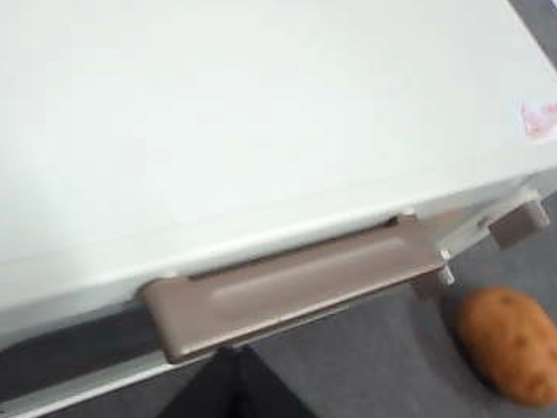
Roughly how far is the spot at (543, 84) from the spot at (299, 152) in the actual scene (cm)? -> The direct distance between the spot at (543, 84) and the spot at (299, 152) works out to 17.4 centimetres.
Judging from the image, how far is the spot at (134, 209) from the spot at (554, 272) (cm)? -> Measured point to point, the spot at (134, 209) and the spot at (554, 272) are 51.8 centimetres apart.
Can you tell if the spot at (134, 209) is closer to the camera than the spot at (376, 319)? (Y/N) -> Y.
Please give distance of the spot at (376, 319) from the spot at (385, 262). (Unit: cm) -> The spot at (376, 319) and the spot at (385, 262) are 24.6 centimetres apart.
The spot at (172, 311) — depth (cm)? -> The camera sees the spot at (172, 311) at a depth of 23.0 centimetres.
